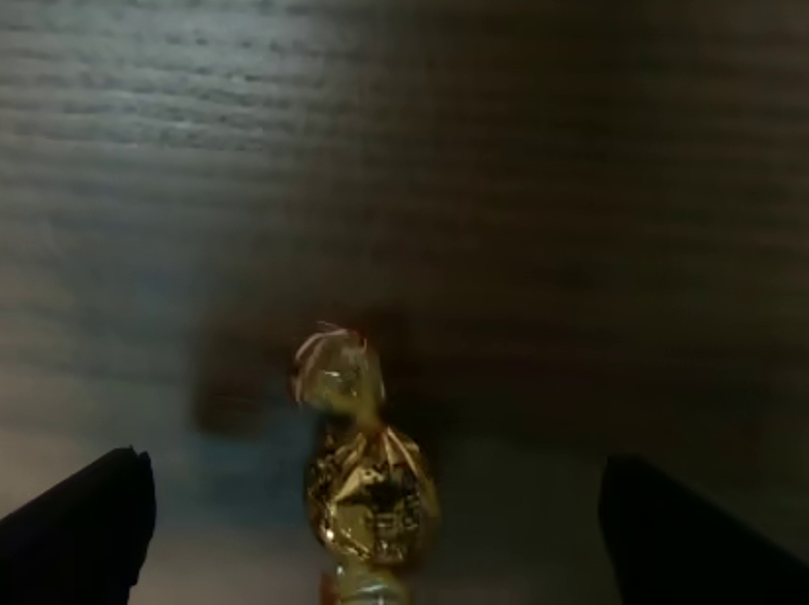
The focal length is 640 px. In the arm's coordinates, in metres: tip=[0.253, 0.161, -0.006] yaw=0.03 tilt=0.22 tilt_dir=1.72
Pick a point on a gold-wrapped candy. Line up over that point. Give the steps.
Gold-wrapped candy: at (363, 474)
Spot straight below the gripper: (387, 443)
Offset right in the image ≈ -0.003 m
Offset up in the image ≈ -0.005 m
Image right, in the arm's axes = (cos(yaw), sin(yaw)) = (cos(0.03), sin(0.03)) = (1.000, 0.030)
Image up, in the arm's axes = (-sin(yaw), cos(yaw)) = (-0.030, 1.000)
Move = offset right * image right + offset up * image up = -0.003 * (1.000, 0.030) + (-0.005) * (-0.030, 1.000) = (-0.003, -0.005) m
New position = tip + move = (0.253, 0.161) + (-0.003, -0.005) = (0.250, 0.156) m
Length of the move = sqrt((-0.003)^2 + (-0.005)^2) = 0.006 m
Already lined up (within 0.02 m)? 0.006 < 0.02, so yes
